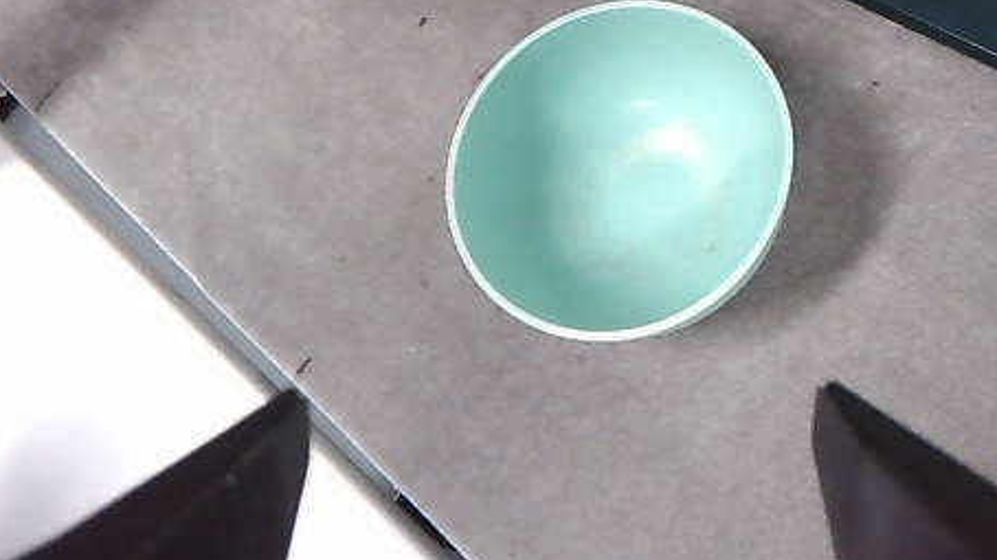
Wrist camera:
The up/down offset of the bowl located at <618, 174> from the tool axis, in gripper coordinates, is 6.3 cm down.
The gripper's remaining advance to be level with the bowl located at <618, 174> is 25.2 cm.
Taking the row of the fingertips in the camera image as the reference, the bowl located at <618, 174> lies above it.
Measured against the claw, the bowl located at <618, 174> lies right.
